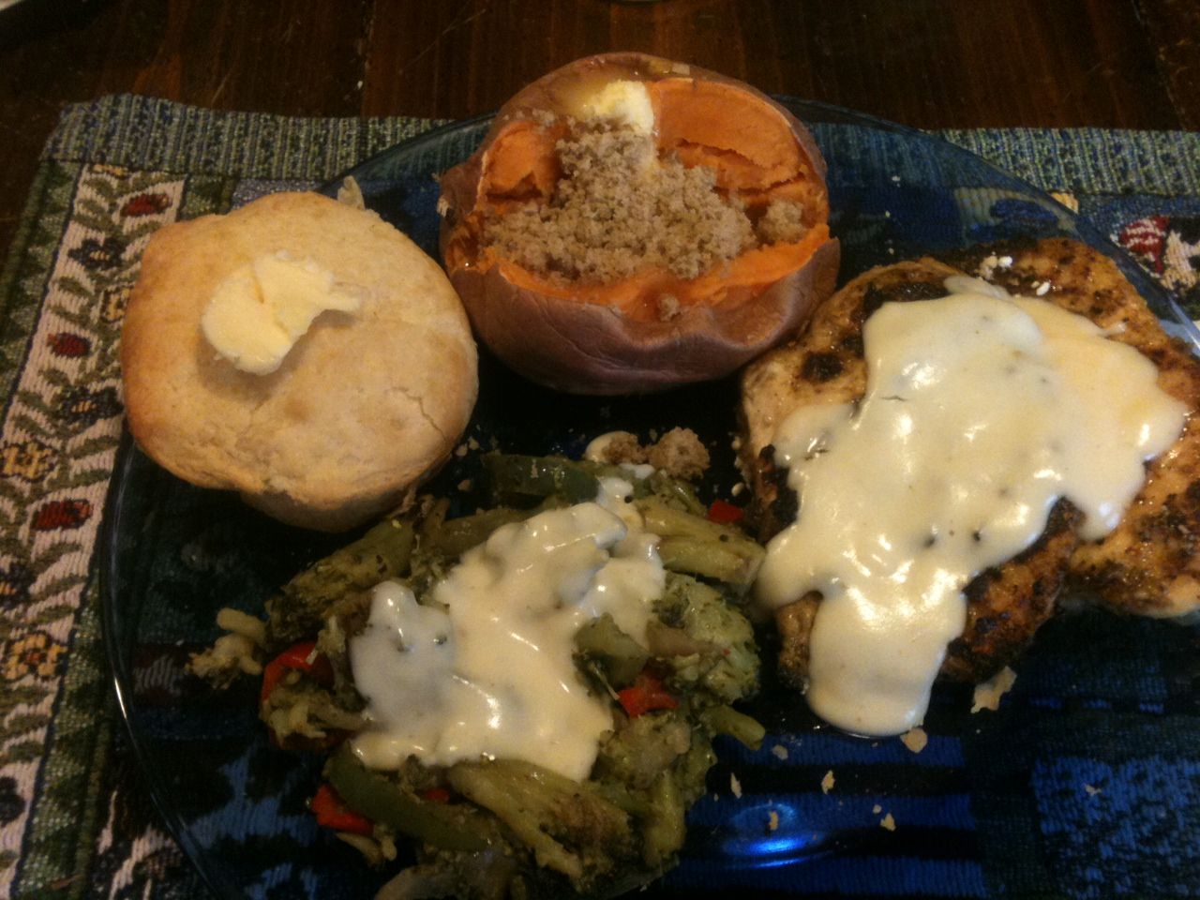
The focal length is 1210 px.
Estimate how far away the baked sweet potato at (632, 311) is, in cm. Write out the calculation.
Endpoints: (440, 243), (839, 243)
Real size ≈ 9.8 cm
Size in pixels = 839 − 440 = 399 px
Depth = focal length × real size ÷ size in pixels = 1210 × 9.8 ÷ 399 = 29.7 cm
